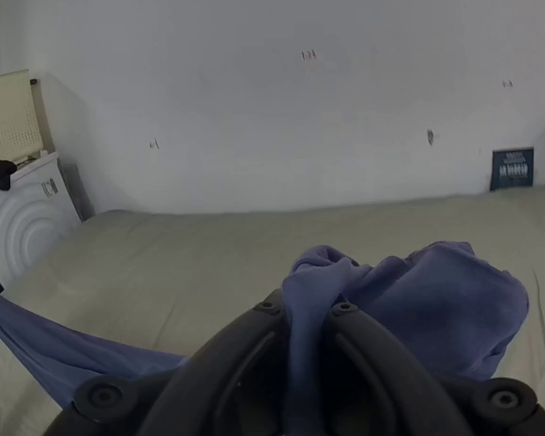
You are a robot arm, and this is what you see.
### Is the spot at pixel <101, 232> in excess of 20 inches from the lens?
yes

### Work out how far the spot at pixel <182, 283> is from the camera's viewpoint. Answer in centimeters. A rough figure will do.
63 centimeters

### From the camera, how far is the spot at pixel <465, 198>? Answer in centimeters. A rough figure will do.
66 centimeters

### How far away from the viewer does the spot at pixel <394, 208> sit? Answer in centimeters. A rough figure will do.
72 centimeters

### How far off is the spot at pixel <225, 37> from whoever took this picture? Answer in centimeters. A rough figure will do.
69 centimeters

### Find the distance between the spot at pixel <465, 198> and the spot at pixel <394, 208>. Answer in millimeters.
232 millimeters

